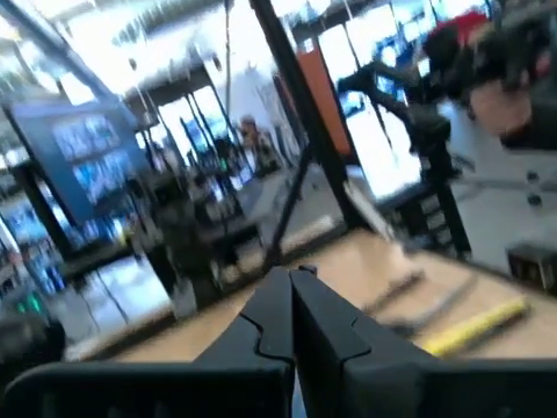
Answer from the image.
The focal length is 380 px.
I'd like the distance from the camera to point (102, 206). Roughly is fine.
About 121 cm.
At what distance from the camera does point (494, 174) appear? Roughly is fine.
Roughly 304 cm.
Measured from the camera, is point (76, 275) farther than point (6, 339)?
yes
